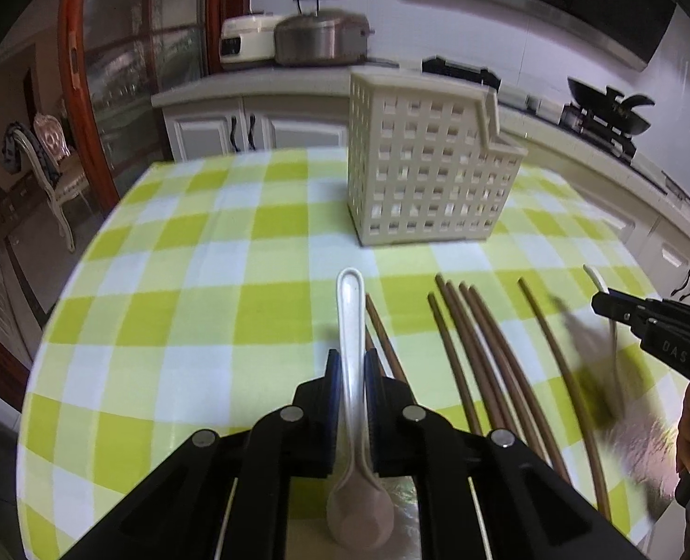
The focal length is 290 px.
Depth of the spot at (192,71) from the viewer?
37.2 inches
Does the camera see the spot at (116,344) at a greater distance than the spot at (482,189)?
no
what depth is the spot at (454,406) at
6.4 inches
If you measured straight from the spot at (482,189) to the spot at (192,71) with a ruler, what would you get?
56.3 inches
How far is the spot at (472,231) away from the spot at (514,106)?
18.7 inches
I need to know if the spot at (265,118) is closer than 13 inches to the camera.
no
